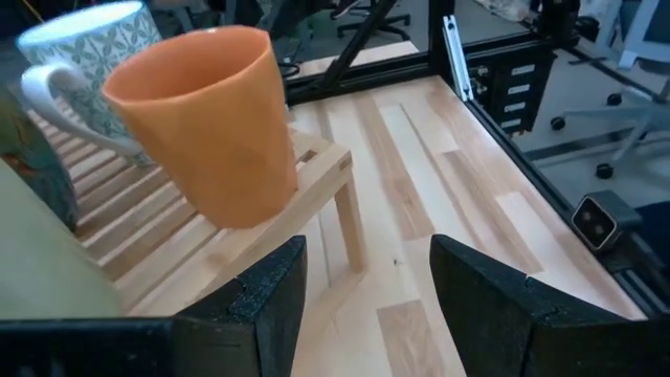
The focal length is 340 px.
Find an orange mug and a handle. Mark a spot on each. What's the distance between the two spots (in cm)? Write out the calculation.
Orange mug: at (194, 93), depth ~ 14.8 cm
Handle: at (59, 71), depth ~ 19.7 cm
Offset in the image plane ~ 10.5 cm
Depth offset = 19.7 - 14.8 = 4.9 cm
Straight-line distance = sqrt(offset in the image plane**2 + depth offset**2) = sqrt(10.5**2 + 4.9**2) = 11.6 cm
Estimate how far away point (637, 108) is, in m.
1.69
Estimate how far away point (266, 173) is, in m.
0.20
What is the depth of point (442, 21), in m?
0.61
